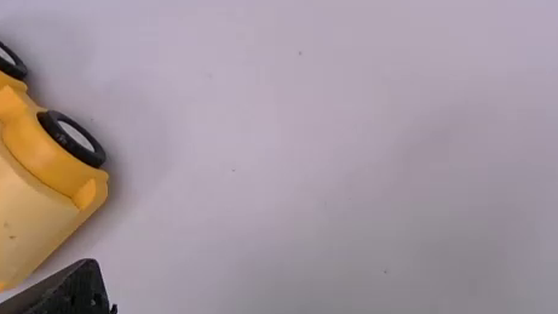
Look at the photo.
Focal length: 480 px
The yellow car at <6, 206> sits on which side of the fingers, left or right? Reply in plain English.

With respect to the fingers, the yellow car at <6, 206> is located on the left.

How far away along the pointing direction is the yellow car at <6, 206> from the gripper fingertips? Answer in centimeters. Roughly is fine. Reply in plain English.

Ignoring sideways offset, the yellow car at <6, 206> is ahead of the fingertips along the gripper's axis by 4 centimeters.

